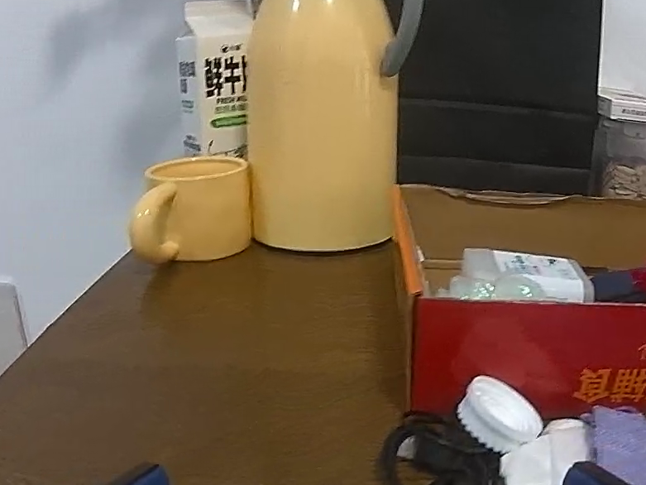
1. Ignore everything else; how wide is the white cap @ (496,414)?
Around 1.5 inches
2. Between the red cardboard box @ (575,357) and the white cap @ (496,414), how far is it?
Around 2.2 inches
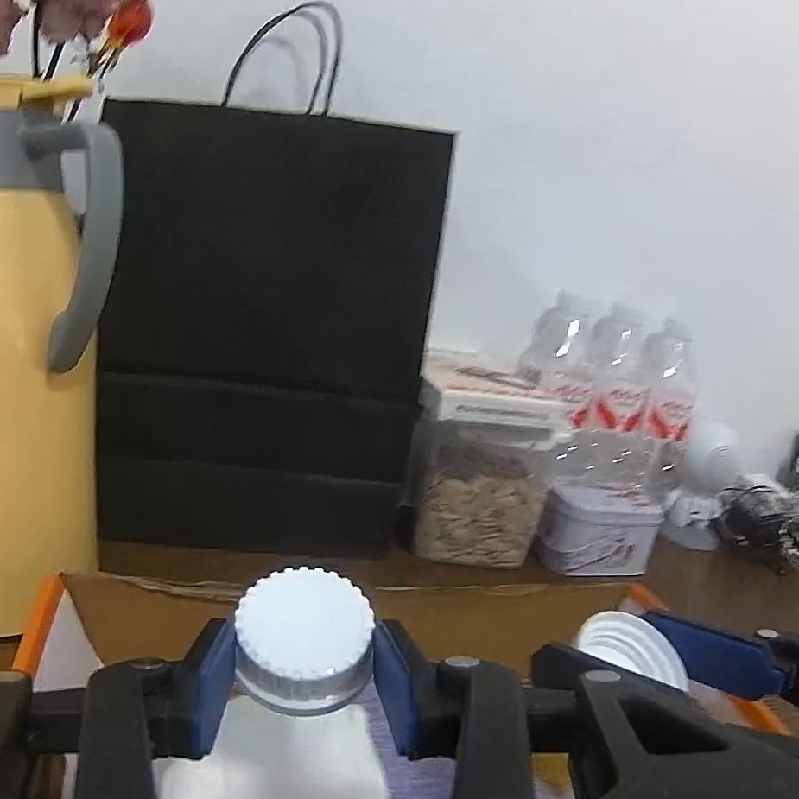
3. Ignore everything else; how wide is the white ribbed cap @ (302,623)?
Around 1.1 inches
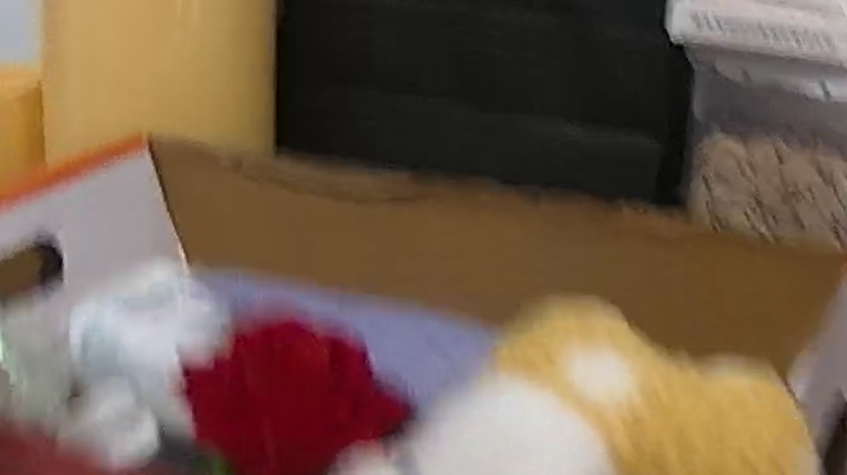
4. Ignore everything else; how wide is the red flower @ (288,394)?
Around 1.8 inches
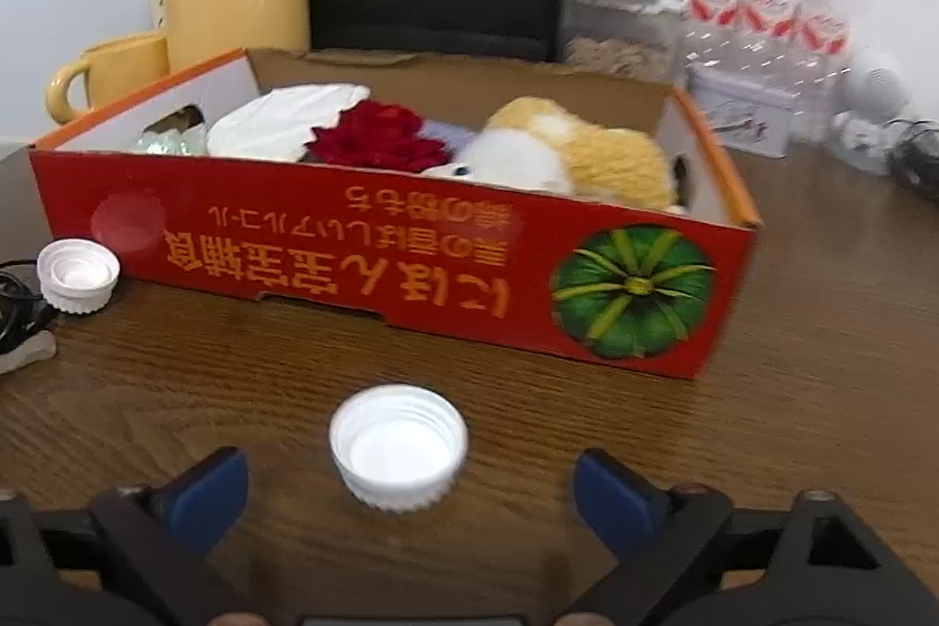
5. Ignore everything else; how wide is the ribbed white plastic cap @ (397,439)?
Around 1.6 inches
